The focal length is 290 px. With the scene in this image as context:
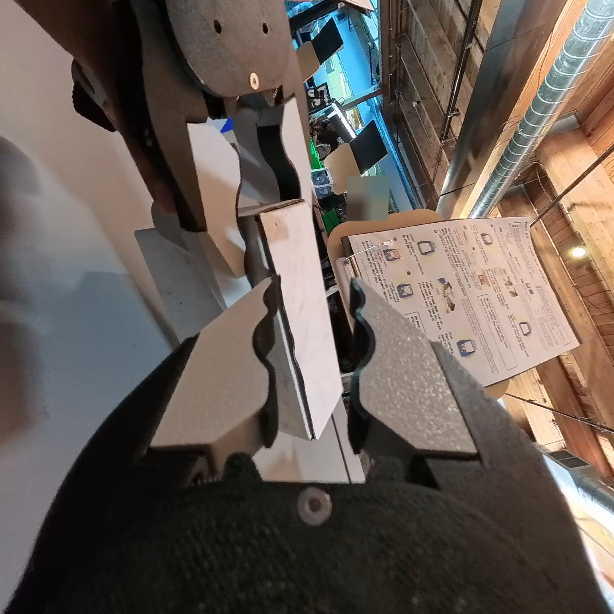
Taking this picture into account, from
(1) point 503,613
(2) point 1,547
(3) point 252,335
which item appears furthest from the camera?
(2) point 1,547

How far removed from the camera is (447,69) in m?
4.825

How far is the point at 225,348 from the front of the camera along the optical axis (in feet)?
0.294

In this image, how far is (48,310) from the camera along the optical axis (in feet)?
0.520

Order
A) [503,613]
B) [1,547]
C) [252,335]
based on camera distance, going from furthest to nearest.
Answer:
1. [1,547]
2. [252,335]
3. [503,613]

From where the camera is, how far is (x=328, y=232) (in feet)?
7.220

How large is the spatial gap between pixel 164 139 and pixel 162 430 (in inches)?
3.81

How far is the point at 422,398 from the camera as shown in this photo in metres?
0.073

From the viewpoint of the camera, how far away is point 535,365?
0.490 metres

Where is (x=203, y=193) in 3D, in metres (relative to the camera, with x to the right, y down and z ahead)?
(-0.043, -0.048, 0.123)

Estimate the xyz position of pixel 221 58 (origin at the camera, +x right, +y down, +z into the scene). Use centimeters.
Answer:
(-3.3, -9.5, 11.2)

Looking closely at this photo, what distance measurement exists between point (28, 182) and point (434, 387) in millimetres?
232

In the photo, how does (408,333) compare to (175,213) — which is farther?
(175,213)

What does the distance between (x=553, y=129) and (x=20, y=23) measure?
14.183 feet

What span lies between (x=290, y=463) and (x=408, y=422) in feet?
1.166

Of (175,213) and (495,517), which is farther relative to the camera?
(175,213)

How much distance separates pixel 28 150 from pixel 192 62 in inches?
5.66

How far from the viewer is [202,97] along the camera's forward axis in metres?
0.114

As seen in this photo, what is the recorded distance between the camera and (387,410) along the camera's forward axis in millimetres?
70

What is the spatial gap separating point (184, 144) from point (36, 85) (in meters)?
0.176

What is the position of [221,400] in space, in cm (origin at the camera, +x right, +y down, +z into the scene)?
(-2.1, 2.3, 7.4)

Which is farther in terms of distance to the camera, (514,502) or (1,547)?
(1,547)

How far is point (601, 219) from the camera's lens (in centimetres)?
278.3
